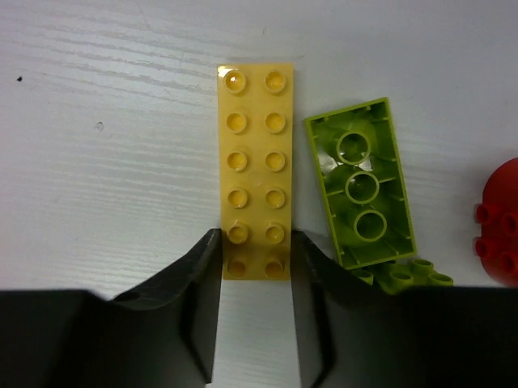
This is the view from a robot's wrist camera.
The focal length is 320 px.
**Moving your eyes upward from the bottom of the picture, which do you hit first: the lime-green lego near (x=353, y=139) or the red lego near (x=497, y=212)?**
The red lego.

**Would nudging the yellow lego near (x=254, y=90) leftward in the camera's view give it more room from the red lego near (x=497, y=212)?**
Yes.

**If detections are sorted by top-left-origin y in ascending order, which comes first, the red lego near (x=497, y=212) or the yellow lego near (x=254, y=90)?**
The yellow lego.

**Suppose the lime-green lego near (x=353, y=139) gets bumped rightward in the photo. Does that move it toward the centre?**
No.

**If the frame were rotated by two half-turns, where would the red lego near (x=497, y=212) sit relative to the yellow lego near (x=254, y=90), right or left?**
Right.

